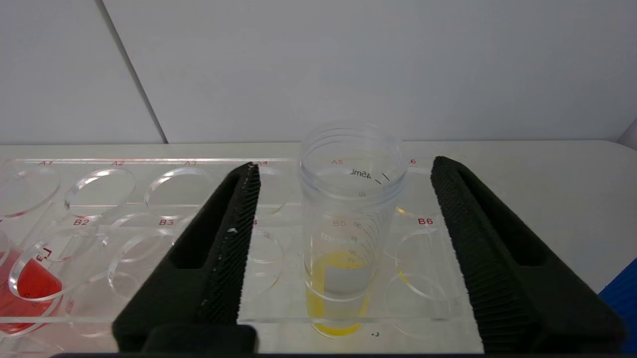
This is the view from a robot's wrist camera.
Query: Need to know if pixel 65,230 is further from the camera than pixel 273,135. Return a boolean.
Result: False
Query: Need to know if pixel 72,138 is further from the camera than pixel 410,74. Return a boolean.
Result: True
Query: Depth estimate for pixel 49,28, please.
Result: Roughly 21.0 centimetres.
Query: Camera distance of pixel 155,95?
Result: Roughly 24.7 centimetres.
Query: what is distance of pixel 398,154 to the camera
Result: Roughly 25.8 centimetres.
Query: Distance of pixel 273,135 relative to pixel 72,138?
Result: Roughly 17.5 centimetres.
